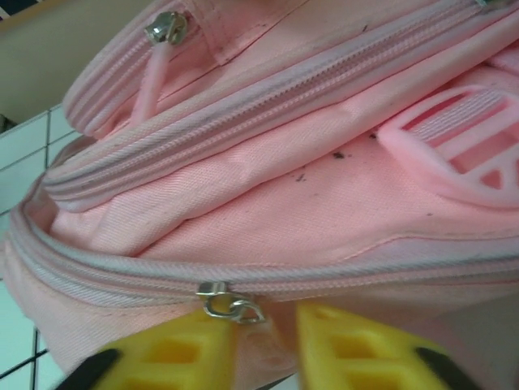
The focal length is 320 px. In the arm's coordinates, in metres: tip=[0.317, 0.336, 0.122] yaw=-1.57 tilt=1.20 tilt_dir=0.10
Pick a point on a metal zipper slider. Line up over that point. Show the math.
Metal zipper slider: pixel (230, 305)
Going straight down, the gripper lands at: (266, 316)
Offset right in the picture ≈ -0.006 m
Offset up in the picture ≈ -0.002 m
Picture right, in the arm's axes = (cos(yaw), sin(yaw)) = (cos(-1.57), sin(-1.57)) = (0.001, -1.000)
Picture up, in the arm's axes = (-sin(yaw), cos(yaw)) = (1.000, 0.001)
Move = offset right * picture right + offset up * picture up = -0.006 * (0.001, -1.000) + (-0.002) * (1.000, 0.001) = (-0.002, 0.006) m
Goal = tip + move = (0.317, 0.336) + (-0.002, 0.006) = (0.315, 0.342) m
Distance to move = sqrt((-0.002)^2 + 0.006^2) = 0.006 m
Lined up to begin with (within 0.02 m)? 0.006 < 0.02, so yes
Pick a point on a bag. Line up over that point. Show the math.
Bag: pixel (268, 204)
Going straight down, the gripper lands at: (266, 316)
Offset right in the picture ≈ 0.006 m
Offset up in the picture ≈ 0.026 m
Picture right, in the arm's axes = (cos(yaw), sin(yaw)) = (cos(-1.57), sin(-1.57)) = (0.001, -1.000)
Picture up, in the arm's axes = (-sin(yaw), cos(yaw)) = (1.000, 0.001)
Move = offset right * picture right + offset up * picture up = 0.006 * (0.001, -1.000) + 0.026 * (1.000, 0.001) = (0.026, -0.006) m
Goal = tip + move = (0.317, 0.336) + (0.026, -0.006) = (0.343, 0.330) m
Distance to move = sqrt(0.026^2 + (-0.006)^2) = 0.027 m
Lined up to begin with (within 0.02 m)? 0.027 >= 0.02, so no
